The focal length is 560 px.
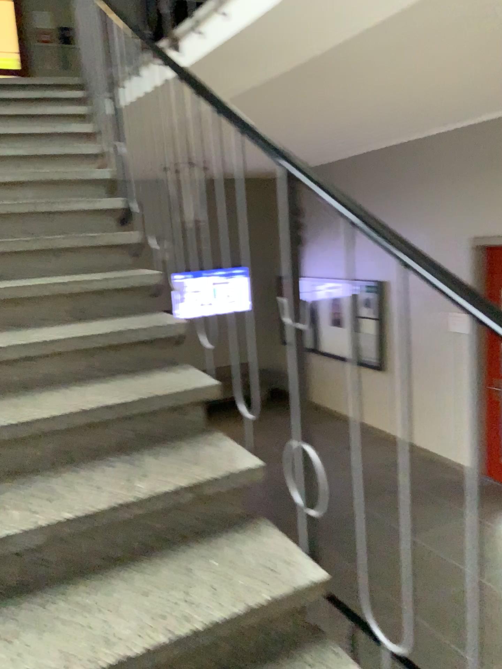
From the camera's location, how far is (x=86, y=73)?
291cm

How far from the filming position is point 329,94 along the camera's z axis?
357 cm

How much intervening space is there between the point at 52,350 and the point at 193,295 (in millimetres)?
492

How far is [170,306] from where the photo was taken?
1899 mm

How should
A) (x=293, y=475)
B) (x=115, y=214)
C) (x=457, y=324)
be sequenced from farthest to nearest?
(x=115, y=214)
(x=293, y=475)
(x=457, y=324)

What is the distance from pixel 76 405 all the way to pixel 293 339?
69cm

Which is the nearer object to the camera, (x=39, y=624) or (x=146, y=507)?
(x=39, y=624)

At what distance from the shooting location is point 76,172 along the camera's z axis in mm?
2896

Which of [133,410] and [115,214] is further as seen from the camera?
[115,214]

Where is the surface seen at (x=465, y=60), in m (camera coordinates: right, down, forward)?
(1.19, -1.48, 3.09)

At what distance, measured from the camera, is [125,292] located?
2.20m

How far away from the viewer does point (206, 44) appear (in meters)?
3.02

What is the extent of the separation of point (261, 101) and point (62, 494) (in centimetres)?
305

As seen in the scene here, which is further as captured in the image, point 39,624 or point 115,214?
point 115,214

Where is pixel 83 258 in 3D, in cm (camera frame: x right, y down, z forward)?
(-71, -29, 238)

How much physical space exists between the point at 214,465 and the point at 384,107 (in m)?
3.37

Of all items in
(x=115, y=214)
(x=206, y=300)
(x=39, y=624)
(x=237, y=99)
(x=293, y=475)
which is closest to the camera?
(x=39, y=624)

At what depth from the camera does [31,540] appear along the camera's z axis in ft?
4.16

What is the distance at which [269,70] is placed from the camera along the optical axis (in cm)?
310

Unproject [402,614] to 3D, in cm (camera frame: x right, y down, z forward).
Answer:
(31, 58, 113)

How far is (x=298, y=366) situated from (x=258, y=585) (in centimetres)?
50

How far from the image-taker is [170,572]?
129 cm

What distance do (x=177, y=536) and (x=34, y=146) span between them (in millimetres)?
2551
